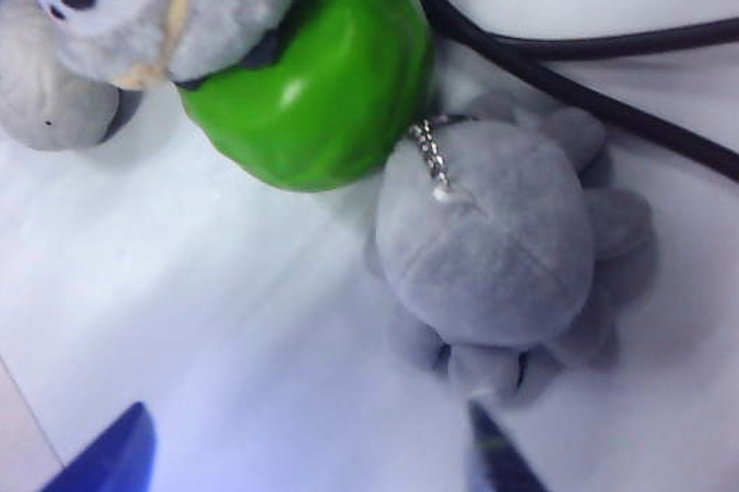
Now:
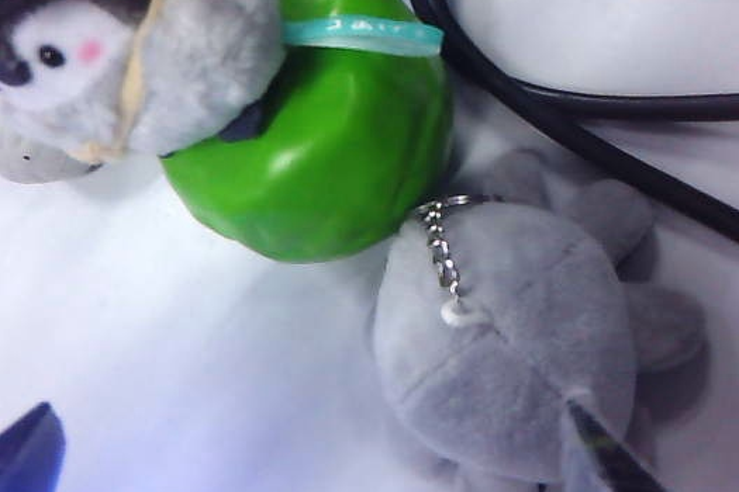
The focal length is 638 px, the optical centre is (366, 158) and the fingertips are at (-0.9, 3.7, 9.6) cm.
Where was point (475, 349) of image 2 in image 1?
[461, 224]
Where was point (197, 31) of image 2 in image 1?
out of view
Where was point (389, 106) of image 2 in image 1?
[382, 36]
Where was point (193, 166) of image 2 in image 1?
[216, 100]
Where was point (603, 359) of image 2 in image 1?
[565, 228]
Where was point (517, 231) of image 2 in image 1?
[492, 135]
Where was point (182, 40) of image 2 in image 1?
out of view
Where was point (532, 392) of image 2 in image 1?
[509, 254]
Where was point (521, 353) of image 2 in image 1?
[499, 224]
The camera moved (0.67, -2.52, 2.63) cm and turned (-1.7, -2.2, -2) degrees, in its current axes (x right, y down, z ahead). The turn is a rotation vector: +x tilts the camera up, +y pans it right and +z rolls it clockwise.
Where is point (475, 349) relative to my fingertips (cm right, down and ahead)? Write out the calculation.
In image 1: (461, 224)
Lens distortion: small
Corrected for the turn = (461, 224) rotated by (1.7, 2.2, 2) degrees = (484, 209)
Shift in y = 209 - 349 = -140 px
Pixels from centre = 209 - 158 = 51 px
Depth = (focal length * move down - pixels from centre * move ahead) / shift = (638 * (-2.52) - 51 * 2.63) / (-140) = (-1607.76 - 134.13) / (-140) = -1741.89 / (-140) = 12.4 cm
Right of the camera = (x - centre x) * depth / focal length = (475 - 366) * 12.4 / 638 = 2.1 cm
Down from the camera = (y - centre y) * depth / focal length = (349 - 158) * 12.4 / 638 = 3.7 cm
From the fingertips = (right, down, depth) - fingertips = (2.1, 3.7, 12.4) - (-0.9, 3.7, 9.6) = (3.0, 0.0, 2.8) cm
Between the fingers? no
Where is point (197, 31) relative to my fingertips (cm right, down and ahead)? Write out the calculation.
In image 1: out of view, so can't triangulate
Depth by eye: about 10.9 cm
Right of the camera = (x - centre x) * depth / focal length = (197 - 366) * 10.9 / 638 = -2.9 cm
Down from the camera = (y - centre y) * depth / focal length = (31 - 158) * 10.9 / 638 = -2.2 cm
From the fingertips = (right, down, depth) - fingertips = (-2.9, -2.2, 10.9) - (-0.9, 3.7, 9.6) = (-2.0, -5.9, 1.3) cm
Between the fingers? no
